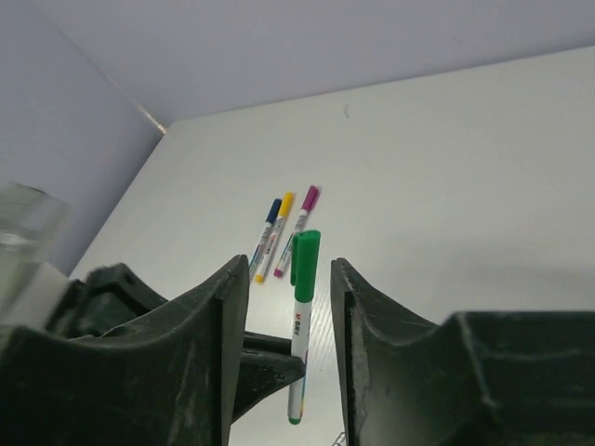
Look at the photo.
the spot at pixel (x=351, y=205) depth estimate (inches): 18.9
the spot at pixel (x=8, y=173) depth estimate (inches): 25.7
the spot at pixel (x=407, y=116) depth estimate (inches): 20.8
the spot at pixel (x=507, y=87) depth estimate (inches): 18.7
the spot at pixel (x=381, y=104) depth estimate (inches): 22.4
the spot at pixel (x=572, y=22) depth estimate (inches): 17.6
